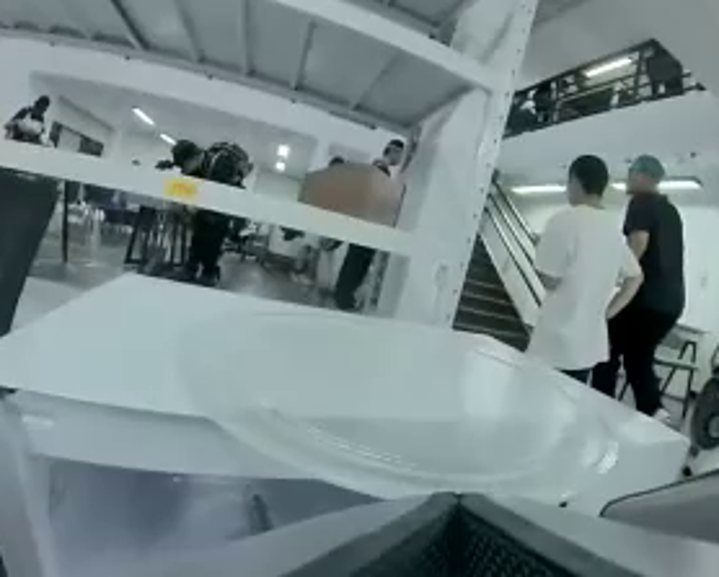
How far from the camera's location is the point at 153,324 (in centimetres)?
24.2

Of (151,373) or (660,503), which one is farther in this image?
(151,373)

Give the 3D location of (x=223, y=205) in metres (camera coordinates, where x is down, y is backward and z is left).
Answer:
(-0.155, -0.737, 0.257)

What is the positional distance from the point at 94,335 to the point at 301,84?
4.022 ft

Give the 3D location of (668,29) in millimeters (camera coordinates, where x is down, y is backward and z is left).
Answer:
(-1501, -1513, -1621)

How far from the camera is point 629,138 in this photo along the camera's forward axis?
3.464m

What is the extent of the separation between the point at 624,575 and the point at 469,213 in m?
0.851

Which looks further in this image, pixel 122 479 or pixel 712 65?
pixel 712 65

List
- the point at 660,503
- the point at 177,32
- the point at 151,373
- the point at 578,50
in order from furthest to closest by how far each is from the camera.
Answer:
the point at 578,50
the point at 177,32
the point at 151,373
the point at 660,503

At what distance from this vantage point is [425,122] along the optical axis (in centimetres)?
123.4

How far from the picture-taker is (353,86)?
1.129 metres

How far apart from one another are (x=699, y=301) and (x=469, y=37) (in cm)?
389.5

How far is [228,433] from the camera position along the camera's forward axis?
0.150 m

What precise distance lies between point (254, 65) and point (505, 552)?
1.360 m

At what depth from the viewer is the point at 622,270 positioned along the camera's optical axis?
1.433m

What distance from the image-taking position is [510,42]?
2.623ft

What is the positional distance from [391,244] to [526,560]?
2.520 feet

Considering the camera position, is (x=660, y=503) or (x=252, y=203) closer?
(x=660, y=503)

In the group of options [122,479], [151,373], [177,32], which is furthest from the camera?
[177,32]

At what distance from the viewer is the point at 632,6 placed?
1.465 meters

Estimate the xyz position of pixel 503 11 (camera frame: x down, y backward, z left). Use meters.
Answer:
(-0.736, -0.858, -0.340)

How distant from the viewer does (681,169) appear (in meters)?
3.375

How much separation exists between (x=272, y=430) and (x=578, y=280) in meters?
1.507
